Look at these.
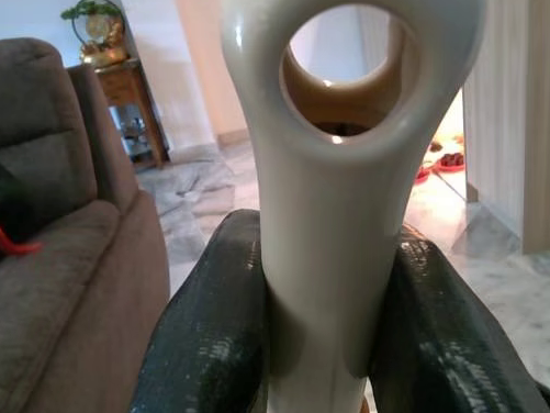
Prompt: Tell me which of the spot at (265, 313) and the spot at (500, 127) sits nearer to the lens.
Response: spot at (265, 313)

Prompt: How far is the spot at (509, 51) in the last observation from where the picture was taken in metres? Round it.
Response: 1.14

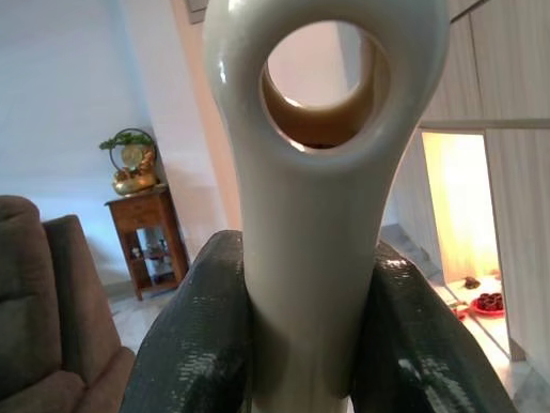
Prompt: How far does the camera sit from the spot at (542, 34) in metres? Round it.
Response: 0.86

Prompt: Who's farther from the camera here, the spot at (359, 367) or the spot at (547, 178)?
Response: spot at (547, 178)

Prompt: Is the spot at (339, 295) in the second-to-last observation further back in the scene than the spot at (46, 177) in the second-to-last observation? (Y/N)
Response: N

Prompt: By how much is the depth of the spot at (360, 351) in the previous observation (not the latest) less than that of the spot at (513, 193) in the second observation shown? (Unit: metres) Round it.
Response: 1.04

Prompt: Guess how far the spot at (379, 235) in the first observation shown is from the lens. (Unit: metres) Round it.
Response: 0.06

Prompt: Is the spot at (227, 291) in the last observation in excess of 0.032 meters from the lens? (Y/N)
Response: Y

